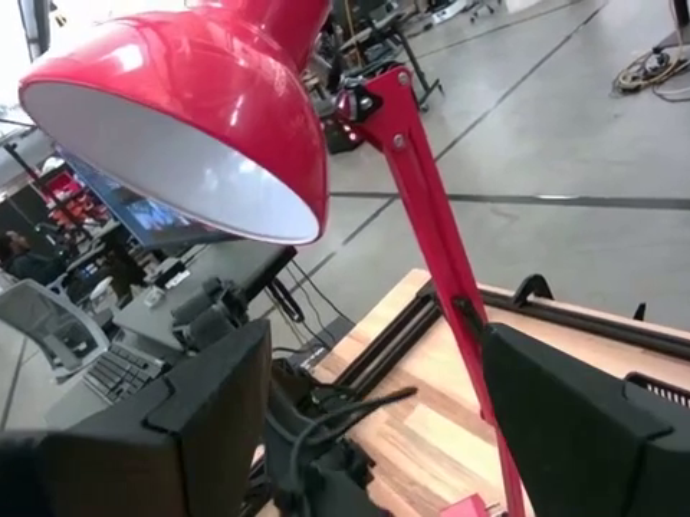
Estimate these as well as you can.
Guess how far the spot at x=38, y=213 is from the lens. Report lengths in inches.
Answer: 181.5 inches.
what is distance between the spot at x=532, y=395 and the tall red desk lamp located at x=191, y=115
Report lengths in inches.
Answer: 4.5 inches.
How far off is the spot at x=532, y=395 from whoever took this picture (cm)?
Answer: 8.4 centimeters.
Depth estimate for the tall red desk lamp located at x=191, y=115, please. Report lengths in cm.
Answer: 13.5 centimeters.
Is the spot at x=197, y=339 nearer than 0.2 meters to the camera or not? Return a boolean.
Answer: False
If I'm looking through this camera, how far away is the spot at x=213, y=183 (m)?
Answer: 0.222 meters.
